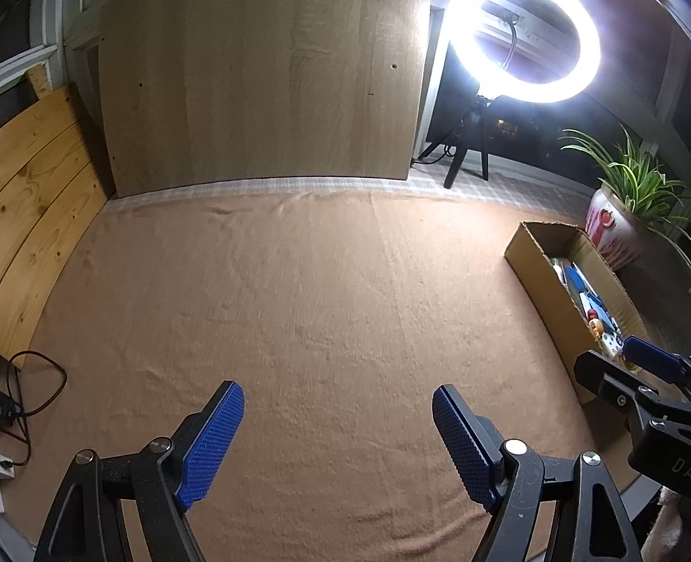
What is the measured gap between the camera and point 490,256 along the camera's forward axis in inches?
15.59

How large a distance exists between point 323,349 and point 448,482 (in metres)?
0.172

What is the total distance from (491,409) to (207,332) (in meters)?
0.298

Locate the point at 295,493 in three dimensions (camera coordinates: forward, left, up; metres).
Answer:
(0.187, 0.039, -0.167)

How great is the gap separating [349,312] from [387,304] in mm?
44

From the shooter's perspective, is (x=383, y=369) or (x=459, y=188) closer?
(x=383, y=369)

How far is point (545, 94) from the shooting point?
352 mm

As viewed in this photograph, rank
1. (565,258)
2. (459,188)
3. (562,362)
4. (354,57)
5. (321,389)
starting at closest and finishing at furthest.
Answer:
(321,389) → (562,362) → (354,57) → (565,258) → (459,188)

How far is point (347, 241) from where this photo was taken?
1.242 feet

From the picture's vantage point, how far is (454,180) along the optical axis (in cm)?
54.5

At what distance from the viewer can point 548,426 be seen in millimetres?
233

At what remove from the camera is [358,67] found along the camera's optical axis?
1.229ft

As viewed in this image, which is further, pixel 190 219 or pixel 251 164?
pixel 251 164

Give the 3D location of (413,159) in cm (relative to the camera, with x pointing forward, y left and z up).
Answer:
(57.7, -14.4, 25.9)

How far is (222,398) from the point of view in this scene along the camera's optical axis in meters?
0.092

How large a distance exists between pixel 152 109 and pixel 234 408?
504 mm

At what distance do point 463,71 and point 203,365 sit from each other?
2.047ft

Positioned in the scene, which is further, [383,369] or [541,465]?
[383,369]

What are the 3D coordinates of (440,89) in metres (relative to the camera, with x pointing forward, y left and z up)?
(0.489, -0.194, 0.396)

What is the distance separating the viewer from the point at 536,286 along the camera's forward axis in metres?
0.337

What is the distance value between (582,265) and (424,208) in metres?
0.302

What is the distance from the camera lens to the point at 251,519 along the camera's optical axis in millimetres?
166

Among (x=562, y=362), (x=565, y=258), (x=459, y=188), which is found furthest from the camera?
(x=459, y=188)
